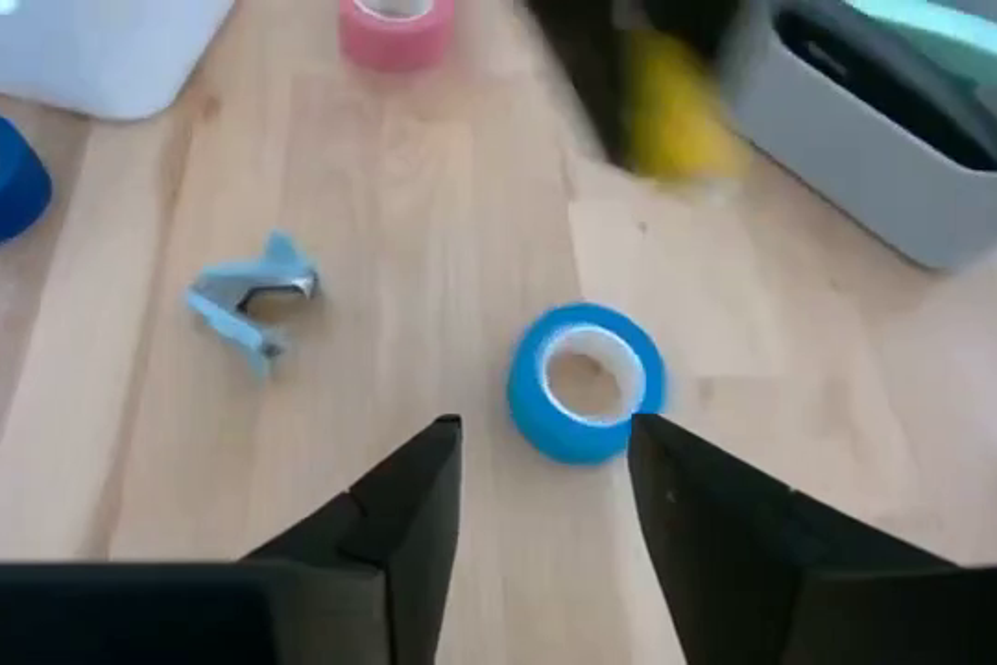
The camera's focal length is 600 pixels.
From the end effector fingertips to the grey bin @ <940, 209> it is 28.0 centimeters.
